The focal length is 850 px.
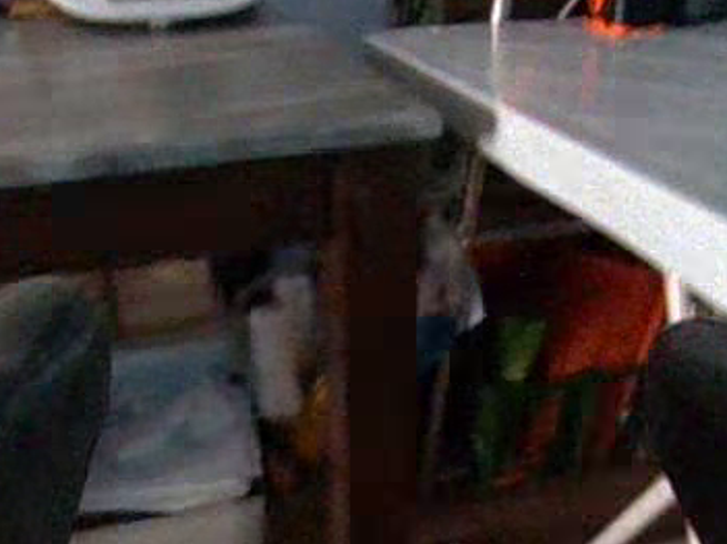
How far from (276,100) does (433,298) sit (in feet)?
1.278

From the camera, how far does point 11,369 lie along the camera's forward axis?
0.075m

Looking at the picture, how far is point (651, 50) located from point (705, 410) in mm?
733

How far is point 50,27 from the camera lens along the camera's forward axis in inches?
35.05

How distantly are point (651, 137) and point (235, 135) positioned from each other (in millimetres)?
255

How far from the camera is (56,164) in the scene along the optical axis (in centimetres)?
50.2

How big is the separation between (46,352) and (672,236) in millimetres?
394

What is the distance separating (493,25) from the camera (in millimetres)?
885

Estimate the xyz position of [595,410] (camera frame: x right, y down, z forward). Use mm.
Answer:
(314, 188, 1151)

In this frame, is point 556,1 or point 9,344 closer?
point 9,344

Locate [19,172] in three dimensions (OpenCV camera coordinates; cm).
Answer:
(-20.8, -6.0, 49.7)

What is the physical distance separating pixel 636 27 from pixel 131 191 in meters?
0.545

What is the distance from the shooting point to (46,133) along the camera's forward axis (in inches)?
21.28

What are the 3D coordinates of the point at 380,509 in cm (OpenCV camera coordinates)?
(1.4, 21.3, 74.8)

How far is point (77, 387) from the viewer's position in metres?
0.087

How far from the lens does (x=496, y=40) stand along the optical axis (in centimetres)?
81.4

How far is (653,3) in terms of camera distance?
2.714 ft

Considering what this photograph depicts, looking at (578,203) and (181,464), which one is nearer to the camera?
(578,203)

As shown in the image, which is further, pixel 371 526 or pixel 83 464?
pixel 371 526

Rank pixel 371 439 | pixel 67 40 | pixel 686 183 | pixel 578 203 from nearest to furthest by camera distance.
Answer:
1. pixel 686 183
2. pixel 578 203
3. pixel 371 439
4. pixel 67 40

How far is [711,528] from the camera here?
8.9 cm

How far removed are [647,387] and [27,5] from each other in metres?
1.028

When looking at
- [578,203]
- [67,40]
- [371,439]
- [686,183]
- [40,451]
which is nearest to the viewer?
[40,451]
